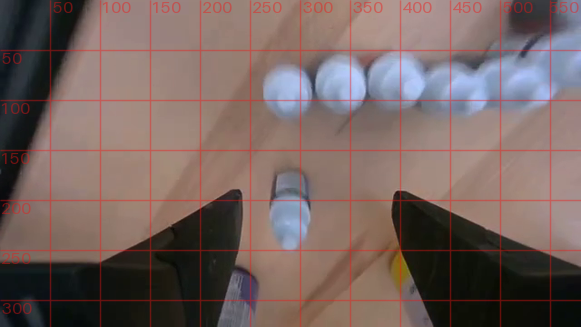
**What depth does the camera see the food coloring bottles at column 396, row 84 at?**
Around 0.092 m.

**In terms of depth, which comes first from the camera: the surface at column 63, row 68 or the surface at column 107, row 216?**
The surface at column 63, row 68 is nearer.

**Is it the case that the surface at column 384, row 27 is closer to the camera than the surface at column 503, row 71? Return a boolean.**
false

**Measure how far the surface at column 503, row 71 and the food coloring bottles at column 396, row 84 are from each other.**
That's roughly 0.038 m.

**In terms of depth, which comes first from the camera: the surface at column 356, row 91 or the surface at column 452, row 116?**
Should be the surface at column 356, row 91.

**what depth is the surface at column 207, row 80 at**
It's 0.133 m away.

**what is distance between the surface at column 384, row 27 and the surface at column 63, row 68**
Approximately 0.144 m.

